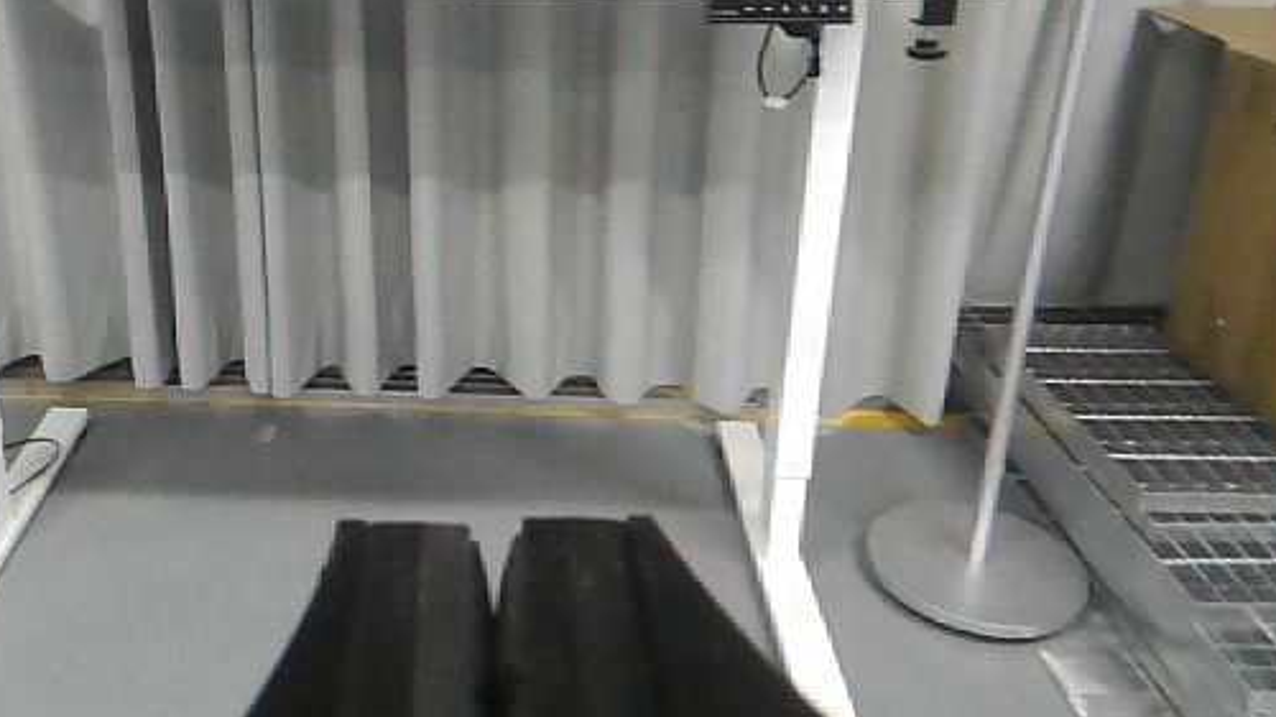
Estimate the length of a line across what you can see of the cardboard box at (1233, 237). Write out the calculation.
Real size ≈ 57.3 cm
Opposite edges: (1233, 8), (1233, 391)
Apparent size = 391 - 8 = 383 px
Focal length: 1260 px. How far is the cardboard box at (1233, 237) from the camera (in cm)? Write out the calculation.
Distance = focal length * real size / apparent size = 1260 * 57.3 / 383 = 188.5 cm
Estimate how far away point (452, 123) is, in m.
1.911
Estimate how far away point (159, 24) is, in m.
1.842
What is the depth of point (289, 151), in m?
1.927
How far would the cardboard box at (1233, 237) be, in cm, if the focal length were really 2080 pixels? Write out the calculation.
Distance = focal length * real size / apparent size = 2080 * 57.3 / 383 = 311.2 cm
